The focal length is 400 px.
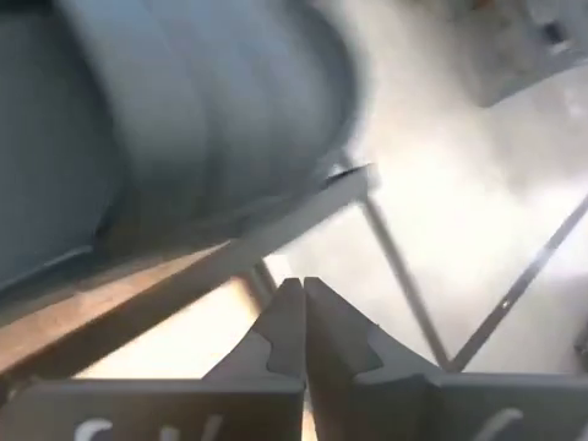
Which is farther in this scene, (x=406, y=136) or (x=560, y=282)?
(x=560, y=282)

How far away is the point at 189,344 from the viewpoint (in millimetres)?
276

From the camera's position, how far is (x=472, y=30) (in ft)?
7.178

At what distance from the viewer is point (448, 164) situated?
1.878 meters

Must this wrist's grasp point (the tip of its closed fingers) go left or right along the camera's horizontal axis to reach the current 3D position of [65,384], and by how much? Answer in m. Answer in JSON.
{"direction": "left", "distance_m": 0.023}

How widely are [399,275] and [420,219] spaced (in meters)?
0.283

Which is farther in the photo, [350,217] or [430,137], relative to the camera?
[430,137]

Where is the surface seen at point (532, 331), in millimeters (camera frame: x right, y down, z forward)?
(1100, 514, 1902)

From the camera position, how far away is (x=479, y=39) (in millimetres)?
2207

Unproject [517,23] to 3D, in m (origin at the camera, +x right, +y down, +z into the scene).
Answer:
(1.170, -1.033, 2.156)

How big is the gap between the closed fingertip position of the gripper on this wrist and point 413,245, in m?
1.598

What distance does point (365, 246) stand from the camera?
4.888 feet

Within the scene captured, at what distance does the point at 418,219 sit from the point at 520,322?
718 mm

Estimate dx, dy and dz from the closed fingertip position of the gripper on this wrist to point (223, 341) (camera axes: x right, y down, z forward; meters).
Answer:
(-0.055, 0.070, 0.180)

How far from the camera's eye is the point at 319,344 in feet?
0.271

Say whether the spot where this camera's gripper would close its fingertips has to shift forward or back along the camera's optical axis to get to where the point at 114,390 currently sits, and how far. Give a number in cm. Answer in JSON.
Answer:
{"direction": "back", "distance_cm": 7.6}

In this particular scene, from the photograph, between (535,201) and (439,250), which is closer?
(439,250)

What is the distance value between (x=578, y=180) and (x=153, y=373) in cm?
292.6

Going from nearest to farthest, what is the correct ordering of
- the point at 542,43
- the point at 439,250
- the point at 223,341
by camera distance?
the point at 223,341
the point at 439,250
the point at 542,43

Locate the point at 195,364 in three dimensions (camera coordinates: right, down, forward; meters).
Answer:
(-0.070, 0.102, 0.276)

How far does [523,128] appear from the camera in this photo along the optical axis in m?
2.314

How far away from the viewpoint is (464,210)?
1863 millimetres

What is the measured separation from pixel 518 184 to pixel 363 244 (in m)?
1.171

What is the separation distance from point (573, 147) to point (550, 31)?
2.779 feet

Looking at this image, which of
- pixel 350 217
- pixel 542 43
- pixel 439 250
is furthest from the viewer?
pixel 542 43

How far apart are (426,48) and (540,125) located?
95.5 cm

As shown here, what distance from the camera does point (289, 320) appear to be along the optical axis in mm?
78
